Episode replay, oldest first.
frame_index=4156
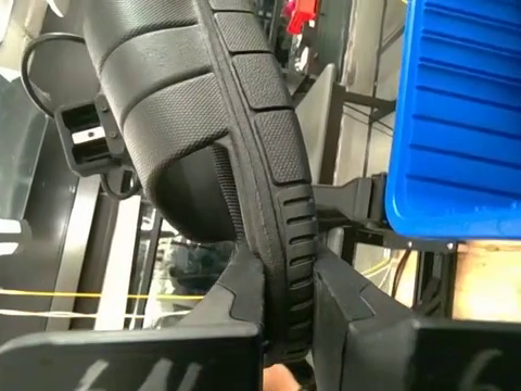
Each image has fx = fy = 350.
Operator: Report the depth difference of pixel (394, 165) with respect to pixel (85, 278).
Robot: Approximately -2909 mm
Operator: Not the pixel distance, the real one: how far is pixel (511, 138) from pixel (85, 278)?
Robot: Approximately 3568 mm
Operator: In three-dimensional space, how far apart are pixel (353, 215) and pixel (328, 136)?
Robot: Approximately 422 mm
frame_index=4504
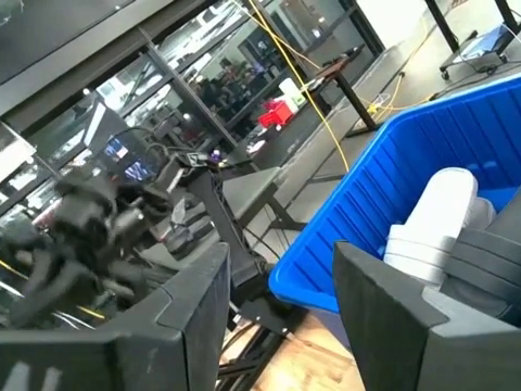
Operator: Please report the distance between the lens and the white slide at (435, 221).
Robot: Approximately 533 mm
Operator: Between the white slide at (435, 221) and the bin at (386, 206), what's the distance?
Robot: Approximately 127 mm
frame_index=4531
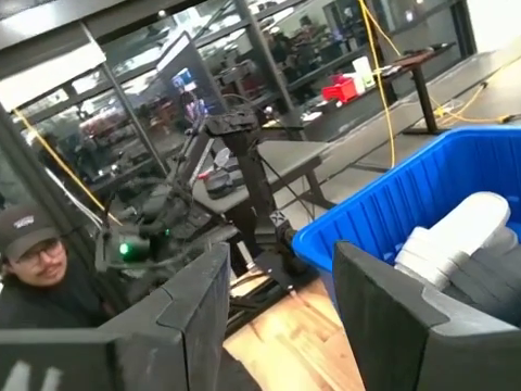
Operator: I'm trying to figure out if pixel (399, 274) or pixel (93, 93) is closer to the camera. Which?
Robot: Pixel (399, 274)
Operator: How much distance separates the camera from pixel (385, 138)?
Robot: Approximately 3699 mm
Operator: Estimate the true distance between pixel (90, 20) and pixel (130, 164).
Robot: Approximately 1363 mm
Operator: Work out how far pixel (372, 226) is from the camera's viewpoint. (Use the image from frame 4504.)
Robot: Approximately 635 mm
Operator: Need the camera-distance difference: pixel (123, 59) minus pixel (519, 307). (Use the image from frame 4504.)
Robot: Approximately 3139 mm
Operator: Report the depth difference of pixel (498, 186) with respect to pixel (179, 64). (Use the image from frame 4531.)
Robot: Approximately -500 mm
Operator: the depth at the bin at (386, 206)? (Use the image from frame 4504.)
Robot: Approximately 656 mm
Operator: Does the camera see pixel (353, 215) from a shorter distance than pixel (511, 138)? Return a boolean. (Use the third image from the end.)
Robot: False
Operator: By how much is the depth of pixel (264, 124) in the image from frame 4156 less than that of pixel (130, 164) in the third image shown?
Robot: 3529 mm
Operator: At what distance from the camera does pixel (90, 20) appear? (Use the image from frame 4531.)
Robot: Approximately 3149 mm
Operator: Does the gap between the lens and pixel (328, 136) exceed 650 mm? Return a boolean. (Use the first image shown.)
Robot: True
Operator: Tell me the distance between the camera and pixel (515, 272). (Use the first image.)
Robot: Approximately 441 mm
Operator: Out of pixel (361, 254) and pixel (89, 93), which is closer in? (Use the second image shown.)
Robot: Pixel (361, 254)
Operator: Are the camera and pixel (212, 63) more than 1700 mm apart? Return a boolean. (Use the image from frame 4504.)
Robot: True
